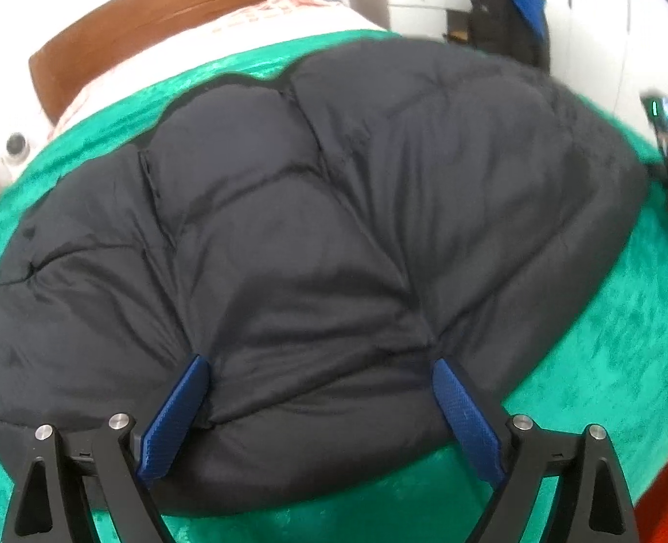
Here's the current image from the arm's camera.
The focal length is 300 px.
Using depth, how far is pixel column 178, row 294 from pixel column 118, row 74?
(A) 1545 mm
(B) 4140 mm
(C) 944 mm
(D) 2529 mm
(A)
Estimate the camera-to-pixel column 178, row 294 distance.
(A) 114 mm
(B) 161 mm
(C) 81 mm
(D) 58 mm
(A)
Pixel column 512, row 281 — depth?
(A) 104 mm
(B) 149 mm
(A)
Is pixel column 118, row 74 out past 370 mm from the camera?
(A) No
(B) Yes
(B)
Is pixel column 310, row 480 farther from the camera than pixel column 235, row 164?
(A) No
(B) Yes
(A)
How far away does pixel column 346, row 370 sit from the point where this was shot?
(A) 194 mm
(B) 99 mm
(B)
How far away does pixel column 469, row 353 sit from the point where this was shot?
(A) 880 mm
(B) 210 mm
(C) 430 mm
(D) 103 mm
(D)
